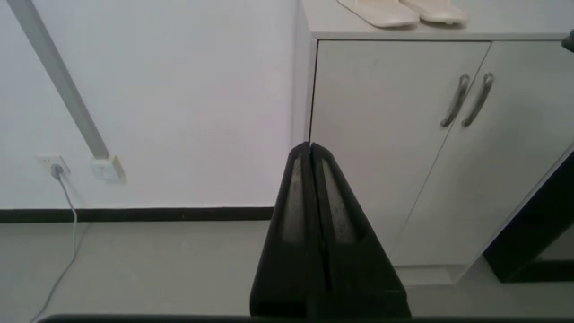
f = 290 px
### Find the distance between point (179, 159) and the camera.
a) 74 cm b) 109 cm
a)

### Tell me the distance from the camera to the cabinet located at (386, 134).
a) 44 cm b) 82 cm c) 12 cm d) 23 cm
a)

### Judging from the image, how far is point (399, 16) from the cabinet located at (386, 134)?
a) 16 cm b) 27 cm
a)

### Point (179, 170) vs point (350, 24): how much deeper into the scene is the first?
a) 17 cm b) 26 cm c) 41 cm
c)

